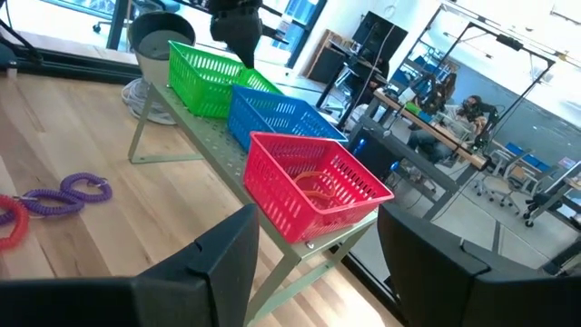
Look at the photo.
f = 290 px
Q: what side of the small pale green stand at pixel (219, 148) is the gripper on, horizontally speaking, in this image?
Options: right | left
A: right
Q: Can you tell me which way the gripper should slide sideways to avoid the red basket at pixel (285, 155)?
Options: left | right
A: right
